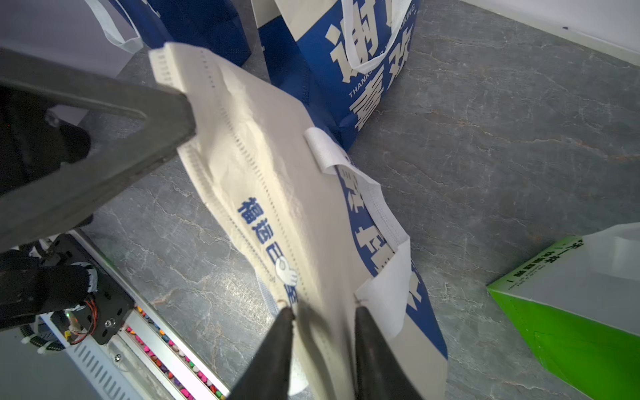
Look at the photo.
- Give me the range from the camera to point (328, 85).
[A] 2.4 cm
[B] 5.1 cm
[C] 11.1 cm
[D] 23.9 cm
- D
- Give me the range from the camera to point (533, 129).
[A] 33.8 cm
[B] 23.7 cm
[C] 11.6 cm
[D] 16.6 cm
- A
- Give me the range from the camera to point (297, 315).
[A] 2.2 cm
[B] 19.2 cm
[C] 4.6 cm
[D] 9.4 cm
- D
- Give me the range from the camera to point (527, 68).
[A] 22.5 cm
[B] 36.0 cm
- B
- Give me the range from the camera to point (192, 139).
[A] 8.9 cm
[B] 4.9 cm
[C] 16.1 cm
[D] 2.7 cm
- A
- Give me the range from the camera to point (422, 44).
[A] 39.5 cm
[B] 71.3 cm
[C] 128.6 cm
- A
